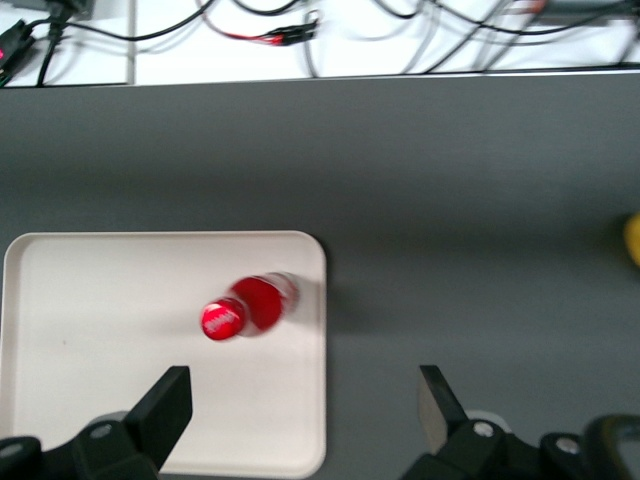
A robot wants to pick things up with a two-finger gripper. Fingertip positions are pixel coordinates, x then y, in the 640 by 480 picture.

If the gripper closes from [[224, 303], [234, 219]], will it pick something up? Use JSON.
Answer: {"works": false, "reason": "finger_hits_object"}

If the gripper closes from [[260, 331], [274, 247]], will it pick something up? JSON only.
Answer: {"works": false, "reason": "slips"}

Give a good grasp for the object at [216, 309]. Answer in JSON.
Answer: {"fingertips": [[241, 365], [243, 267]]}

